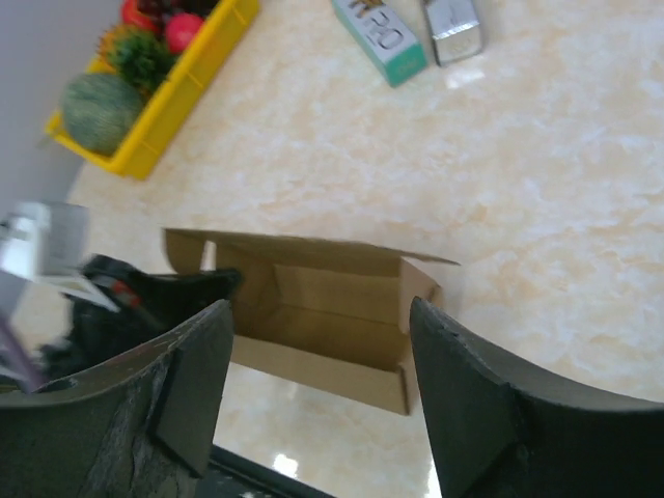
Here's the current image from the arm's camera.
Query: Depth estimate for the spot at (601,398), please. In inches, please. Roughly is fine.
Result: 3
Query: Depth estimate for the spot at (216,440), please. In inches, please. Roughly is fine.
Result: 16
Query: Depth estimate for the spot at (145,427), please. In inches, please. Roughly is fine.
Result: 3
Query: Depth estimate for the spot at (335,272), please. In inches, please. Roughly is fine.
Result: 16
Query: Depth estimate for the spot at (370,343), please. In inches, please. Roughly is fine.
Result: 15
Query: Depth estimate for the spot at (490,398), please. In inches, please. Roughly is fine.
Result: 3
